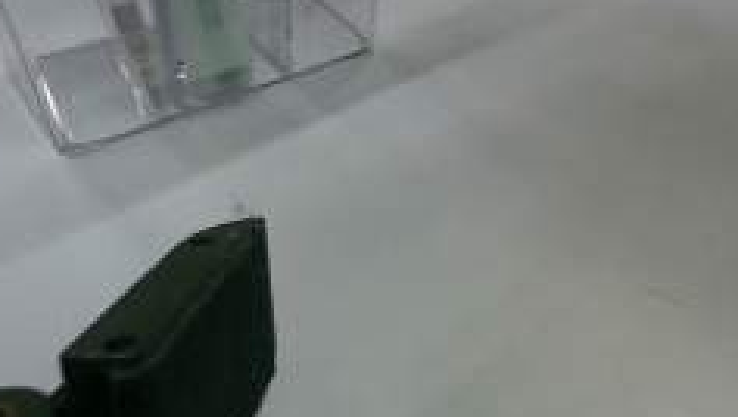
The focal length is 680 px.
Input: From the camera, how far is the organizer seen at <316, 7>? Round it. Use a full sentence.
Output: The organizer seen at <316, 7> is at a depth of 25 cm.
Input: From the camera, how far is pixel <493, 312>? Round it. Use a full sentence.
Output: Pixel <493, 312> is at a depth of 20 cm.
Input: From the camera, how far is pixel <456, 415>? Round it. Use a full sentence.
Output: Pixel <456, 415> is at a depth of 18 cm.
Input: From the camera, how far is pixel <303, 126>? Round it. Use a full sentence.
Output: Pixel <303, 126> is at a depth of 25 cm.
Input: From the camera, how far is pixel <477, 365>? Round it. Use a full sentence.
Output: Pixel <477, 365> is at a depth of 19 cm.
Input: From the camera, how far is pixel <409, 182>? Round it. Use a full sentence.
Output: Pixel <409, 182> is at a depth of 24 cm.
